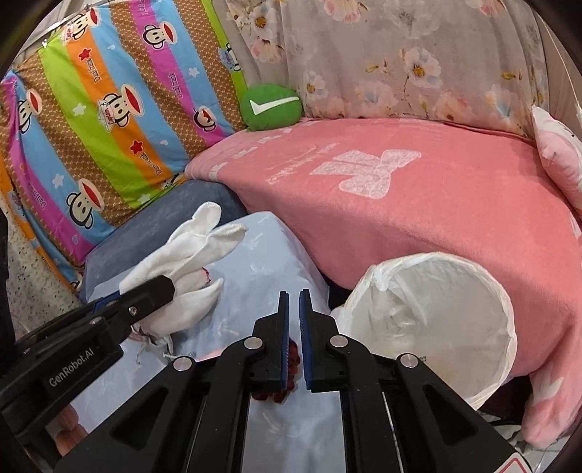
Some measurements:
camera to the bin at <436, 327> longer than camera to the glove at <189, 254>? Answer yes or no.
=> yes
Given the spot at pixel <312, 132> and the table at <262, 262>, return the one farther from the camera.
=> the spot at pixel <312, 132>
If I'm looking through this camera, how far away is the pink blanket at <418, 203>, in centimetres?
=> 36.2cm
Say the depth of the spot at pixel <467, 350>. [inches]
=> 10.7in
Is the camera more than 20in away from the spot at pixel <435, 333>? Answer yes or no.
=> no
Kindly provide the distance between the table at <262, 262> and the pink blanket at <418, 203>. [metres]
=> 0.310m
